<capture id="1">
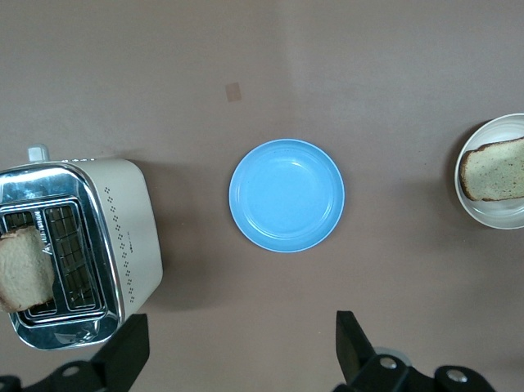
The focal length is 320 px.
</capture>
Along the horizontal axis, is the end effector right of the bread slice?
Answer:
Yes.
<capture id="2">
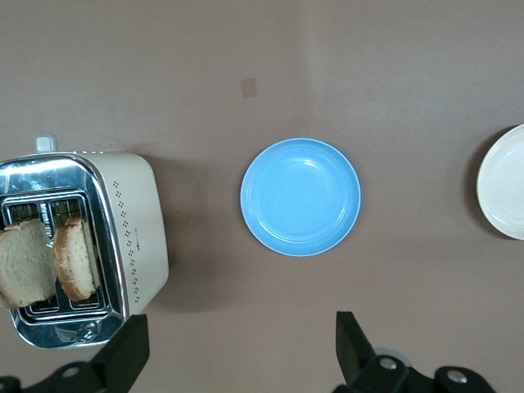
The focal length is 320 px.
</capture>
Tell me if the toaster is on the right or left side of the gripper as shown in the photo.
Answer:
Left.
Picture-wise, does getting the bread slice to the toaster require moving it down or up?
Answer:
Up.
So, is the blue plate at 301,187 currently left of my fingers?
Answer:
No.
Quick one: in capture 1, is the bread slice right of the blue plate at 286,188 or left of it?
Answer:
Left.
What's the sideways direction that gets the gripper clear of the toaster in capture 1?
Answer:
Right.
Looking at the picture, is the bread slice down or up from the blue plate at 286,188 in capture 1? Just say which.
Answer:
Down.
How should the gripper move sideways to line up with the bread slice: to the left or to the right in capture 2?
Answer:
Left.
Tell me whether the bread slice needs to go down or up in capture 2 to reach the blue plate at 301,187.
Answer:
Up.
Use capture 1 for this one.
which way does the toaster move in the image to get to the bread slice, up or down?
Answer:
Down.
